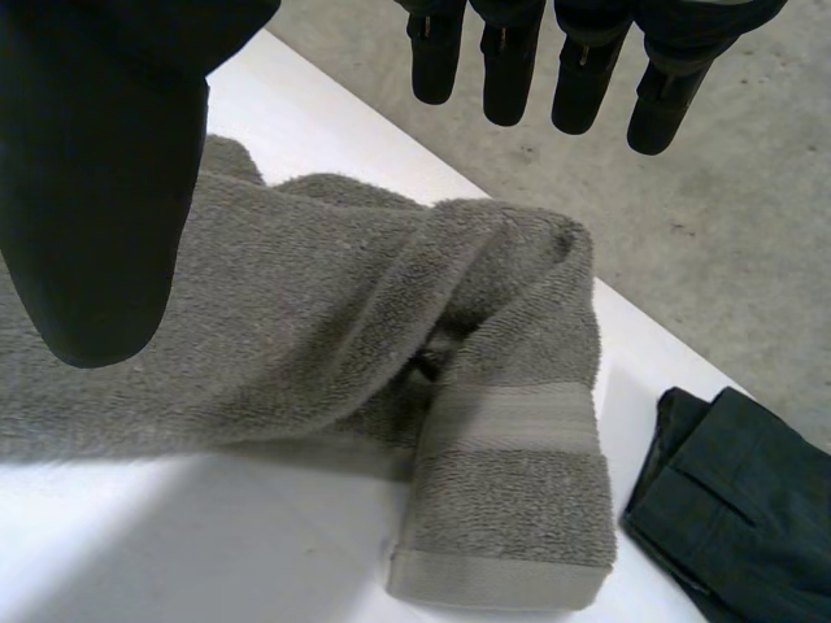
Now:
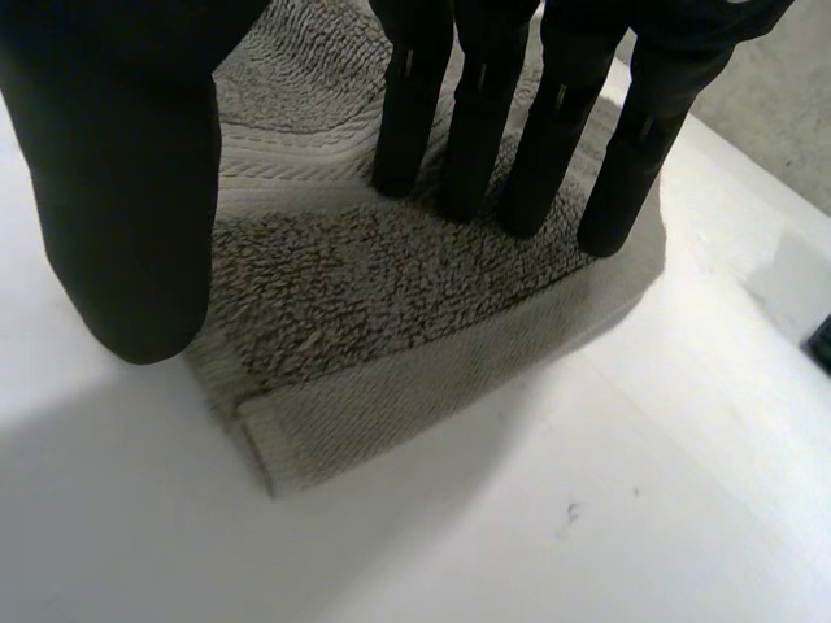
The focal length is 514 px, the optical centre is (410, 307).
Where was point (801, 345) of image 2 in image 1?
[619, 521]
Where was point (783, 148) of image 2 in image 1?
[612, 263]
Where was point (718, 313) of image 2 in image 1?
hidden
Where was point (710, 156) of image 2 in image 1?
hidden
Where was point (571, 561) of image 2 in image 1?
out of view
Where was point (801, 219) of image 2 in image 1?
[627, 339]
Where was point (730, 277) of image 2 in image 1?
hidden
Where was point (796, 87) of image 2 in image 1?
[615, 216]
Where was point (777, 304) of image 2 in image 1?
hidden
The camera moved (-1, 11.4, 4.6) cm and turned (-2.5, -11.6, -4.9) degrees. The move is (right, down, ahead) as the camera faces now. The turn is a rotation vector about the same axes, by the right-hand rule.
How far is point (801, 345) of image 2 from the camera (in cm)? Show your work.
In image 1: (619, 521)
Lens distortion: small
With the camera's turn undone = (619, 521) rotated by (2.5, 11.6, 4.9) degrees = (726, 540)
Shift in y = 540 - 345 = 195 px
Pixels from centre = 540 - 307 = 233 px
Depth = (focal length * move down - pixels from centre * move ahead) / shift = (514 * 11.4 - 233 * 4.6) / 195 = (5859.6 - 1071.8) / 195 = 4787.8 / 195 = 24.6 cm
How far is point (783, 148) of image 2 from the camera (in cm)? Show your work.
In image 1: (612, 263)
Lens distortion: small
With the camera's turn undone = (612, 263) rotated by (2.5, 11.6, 4.9) degrees = (750, 258)
Shift in y = 258 - 148 = 110 px
Pixels from centre = 258 - 307 = -49 px
Depth = (focal length * move down - pixels from centre * move ahead) / shift = (514 * 11.4 - (-49) * 4.6) / 110 = (5859.6 - (-225.4)) / 110 = 6085 / 110 = 55.3 cm
